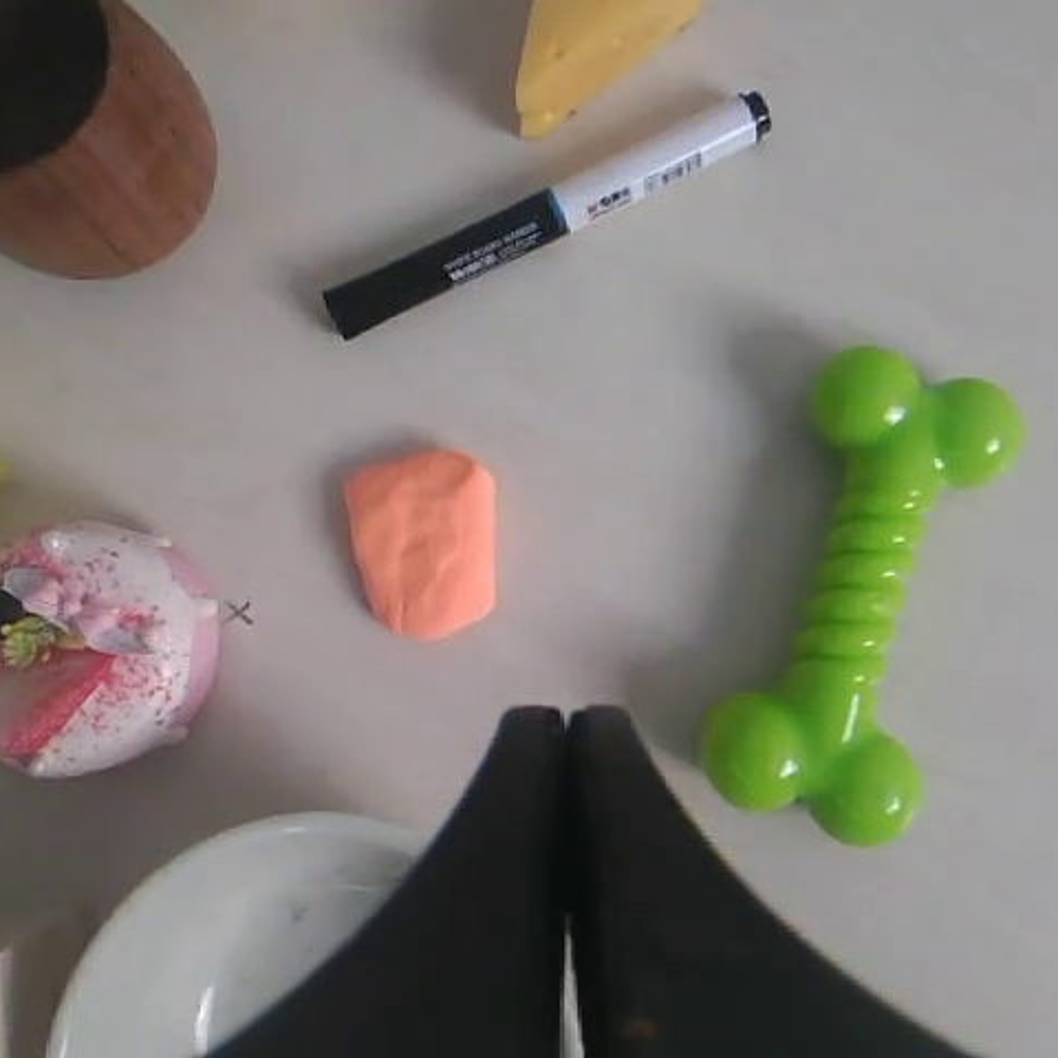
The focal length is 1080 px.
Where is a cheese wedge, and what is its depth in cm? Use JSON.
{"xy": [583, 42], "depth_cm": 31.7}
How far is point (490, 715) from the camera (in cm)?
32.2
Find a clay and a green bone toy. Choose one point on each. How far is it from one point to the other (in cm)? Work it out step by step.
Clay: pixel (419, 508), depth ~ 31.5 cm
Green bone toy: pixel (807, 743), depth ~ 29.1 cm
Offset across the image ~ 12.4 cm
Depth offset = 31.5 - 29.1 = 2.4 cm
Total distance = sqrt(offset across the image**2 + depth offset**2) = sqrt(12.4**2 + 2.4**2) = 12.6 cm
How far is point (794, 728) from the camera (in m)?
0.292
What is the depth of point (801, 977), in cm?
6.7
